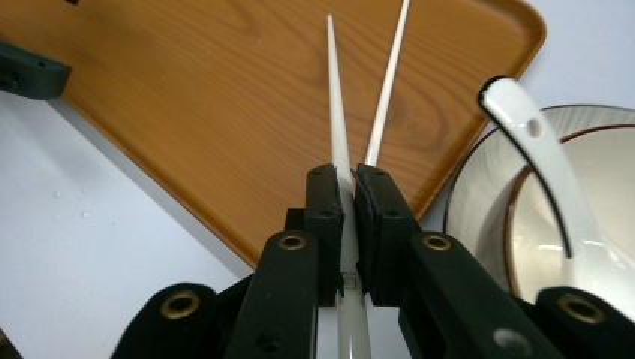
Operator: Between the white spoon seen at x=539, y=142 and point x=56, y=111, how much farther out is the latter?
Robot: roughly 99 mm
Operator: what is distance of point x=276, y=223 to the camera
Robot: roughly 174 mm
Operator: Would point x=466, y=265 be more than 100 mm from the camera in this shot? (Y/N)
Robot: N
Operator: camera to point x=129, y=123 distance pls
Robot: roughly 200 mm
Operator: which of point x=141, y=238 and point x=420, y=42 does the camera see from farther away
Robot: point x=420, y=42
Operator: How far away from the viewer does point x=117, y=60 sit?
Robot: roughly 222 mm
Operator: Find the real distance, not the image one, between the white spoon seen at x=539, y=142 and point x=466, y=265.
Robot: roughly 68 mm
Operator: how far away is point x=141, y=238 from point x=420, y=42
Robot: roughly 220 mm
